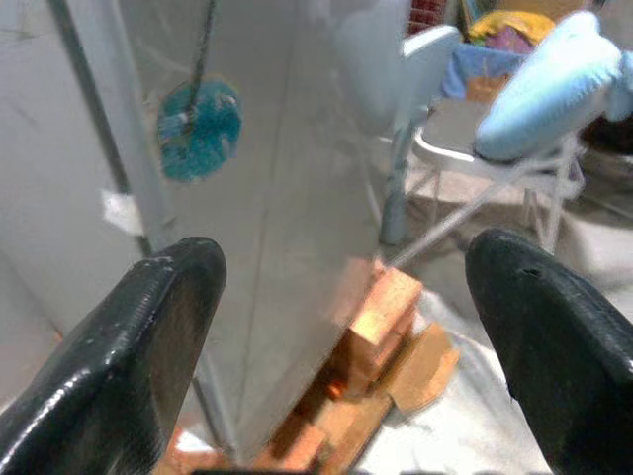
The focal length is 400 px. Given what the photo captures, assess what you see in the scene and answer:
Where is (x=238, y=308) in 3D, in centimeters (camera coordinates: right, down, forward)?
(-8.0, 7.0, 39.5)

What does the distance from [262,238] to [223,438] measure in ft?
0.962

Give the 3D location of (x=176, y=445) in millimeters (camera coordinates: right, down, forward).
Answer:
(-221, 319, 613)

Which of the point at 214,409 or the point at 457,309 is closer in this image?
the point at 214,409

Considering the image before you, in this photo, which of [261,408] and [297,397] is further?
[297,397]

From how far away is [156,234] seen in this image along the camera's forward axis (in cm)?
28.1

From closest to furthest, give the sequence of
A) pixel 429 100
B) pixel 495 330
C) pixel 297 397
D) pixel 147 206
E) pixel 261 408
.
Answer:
pixel 495 330 → pixel 147 206 → pixel 261 408 → pixel 297 397 → pixel 429 100

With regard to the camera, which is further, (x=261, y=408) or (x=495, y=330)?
(x=261, y=408)

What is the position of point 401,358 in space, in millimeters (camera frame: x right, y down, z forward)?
(175, 264, 876)

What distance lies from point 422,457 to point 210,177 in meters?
0.734

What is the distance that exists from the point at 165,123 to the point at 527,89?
0.821 m

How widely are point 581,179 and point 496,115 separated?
23.7cm

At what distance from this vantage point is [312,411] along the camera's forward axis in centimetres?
83.0

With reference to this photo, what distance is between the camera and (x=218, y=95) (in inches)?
10.89

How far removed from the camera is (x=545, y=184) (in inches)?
34.01

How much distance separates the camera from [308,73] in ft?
1.213

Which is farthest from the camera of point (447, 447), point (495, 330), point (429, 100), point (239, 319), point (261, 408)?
point (429, 100)

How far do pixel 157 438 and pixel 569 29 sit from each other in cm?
112.1

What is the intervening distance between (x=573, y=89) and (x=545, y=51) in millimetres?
271

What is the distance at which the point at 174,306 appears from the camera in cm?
6.9

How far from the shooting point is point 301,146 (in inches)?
15.65

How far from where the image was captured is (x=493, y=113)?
896 millimetres

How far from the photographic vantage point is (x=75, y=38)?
20.3 centimetres
